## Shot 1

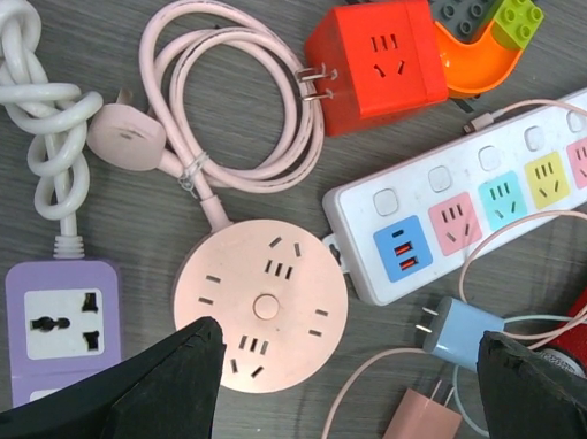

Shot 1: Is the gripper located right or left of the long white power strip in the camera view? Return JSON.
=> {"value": "left"}
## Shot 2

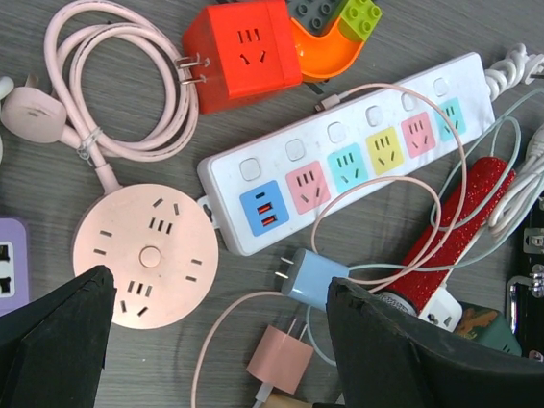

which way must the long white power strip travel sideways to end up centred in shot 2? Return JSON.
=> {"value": "left"}
